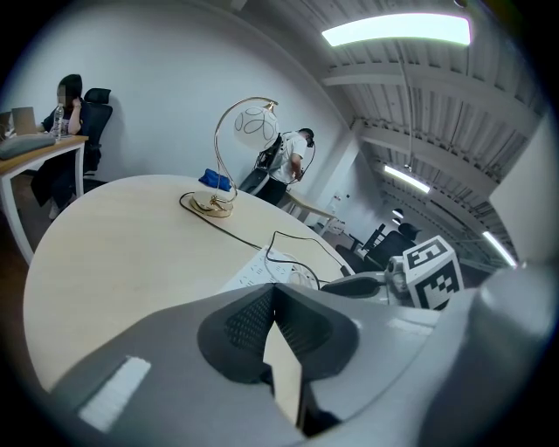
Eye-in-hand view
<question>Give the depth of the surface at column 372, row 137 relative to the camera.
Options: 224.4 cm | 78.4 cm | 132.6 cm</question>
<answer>224.4 cm</answer>
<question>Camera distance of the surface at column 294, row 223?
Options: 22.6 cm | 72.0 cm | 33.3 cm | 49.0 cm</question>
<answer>72.0 cm</answer>
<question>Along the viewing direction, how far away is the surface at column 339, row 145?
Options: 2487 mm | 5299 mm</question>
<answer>2487 mm</answer>
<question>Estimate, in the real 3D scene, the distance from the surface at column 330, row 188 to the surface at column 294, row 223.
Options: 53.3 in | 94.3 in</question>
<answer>94.3 in</answer>
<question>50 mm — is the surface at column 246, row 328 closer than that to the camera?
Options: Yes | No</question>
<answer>No</answer>
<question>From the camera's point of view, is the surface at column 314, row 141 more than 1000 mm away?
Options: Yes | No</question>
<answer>Yes</answer>
